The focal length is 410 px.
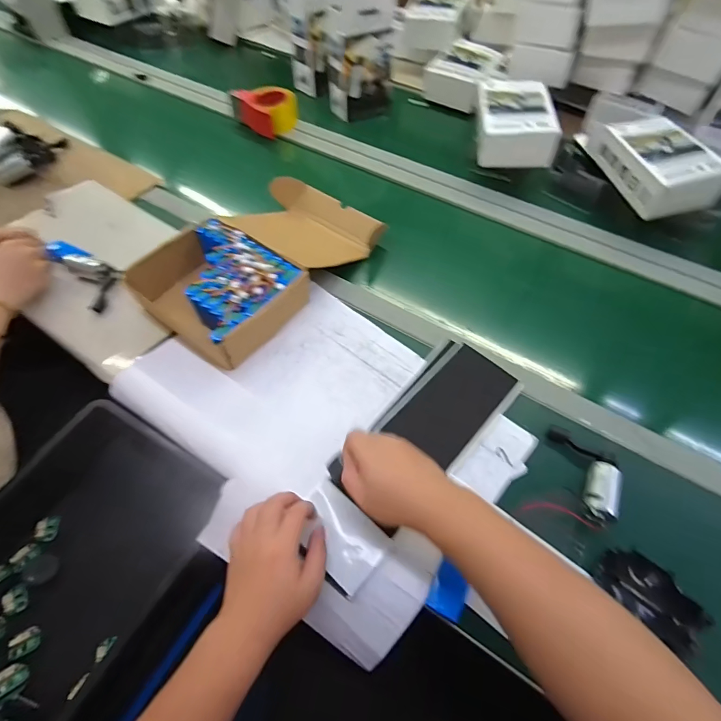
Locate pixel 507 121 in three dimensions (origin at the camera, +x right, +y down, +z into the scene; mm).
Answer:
(278, -451, 753)

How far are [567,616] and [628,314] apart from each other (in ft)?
3.165

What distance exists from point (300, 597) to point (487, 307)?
122.6 cm

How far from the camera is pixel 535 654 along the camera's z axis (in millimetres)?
308

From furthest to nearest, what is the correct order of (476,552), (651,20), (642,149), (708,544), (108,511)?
(651,20) > (642,149) > (108,511) > (708,544) > (476,552)

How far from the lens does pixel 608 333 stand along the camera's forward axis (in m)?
1.126

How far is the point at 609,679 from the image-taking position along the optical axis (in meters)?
0.273

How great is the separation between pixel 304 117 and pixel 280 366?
2.848 feet

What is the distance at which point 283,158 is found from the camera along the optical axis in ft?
3.437

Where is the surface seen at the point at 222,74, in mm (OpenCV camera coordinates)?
(-465, -970, 1392)

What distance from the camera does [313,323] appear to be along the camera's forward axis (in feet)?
2.093

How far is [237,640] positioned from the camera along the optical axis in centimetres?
36.5

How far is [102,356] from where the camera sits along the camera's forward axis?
0.646 meters

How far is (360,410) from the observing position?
1.805 ft

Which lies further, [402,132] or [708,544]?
[402,132]

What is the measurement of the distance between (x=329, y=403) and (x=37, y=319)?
461mm

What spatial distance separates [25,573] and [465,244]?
133.1 centimetres

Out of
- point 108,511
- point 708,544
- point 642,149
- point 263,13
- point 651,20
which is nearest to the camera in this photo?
point 708,544

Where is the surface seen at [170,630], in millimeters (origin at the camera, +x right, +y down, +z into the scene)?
(-235, 336, 514)

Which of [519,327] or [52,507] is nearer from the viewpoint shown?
[52,507]

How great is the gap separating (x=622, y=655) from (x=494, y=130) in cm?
79.0

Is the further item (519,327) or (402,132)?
(519,327)

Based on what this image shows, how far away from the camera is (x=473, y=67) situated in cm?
101.8
